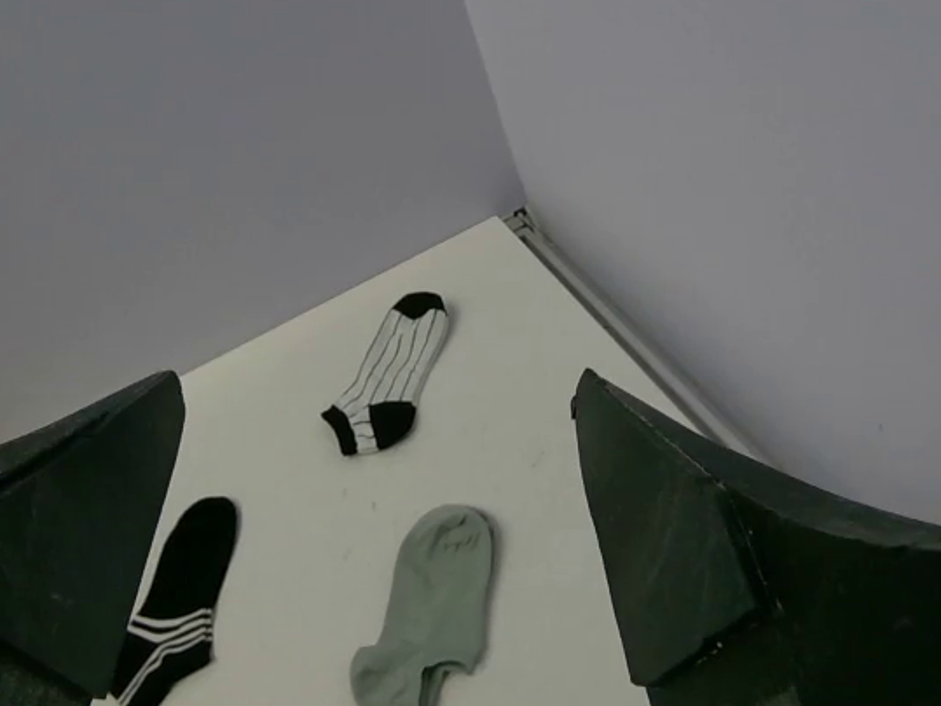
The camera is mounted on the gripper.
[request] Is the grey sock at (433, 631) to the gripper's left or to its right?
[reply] right
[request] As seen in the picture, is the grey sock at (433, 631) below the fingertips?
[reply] yes
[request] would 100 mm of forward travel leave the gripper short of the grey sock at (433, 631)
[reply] no
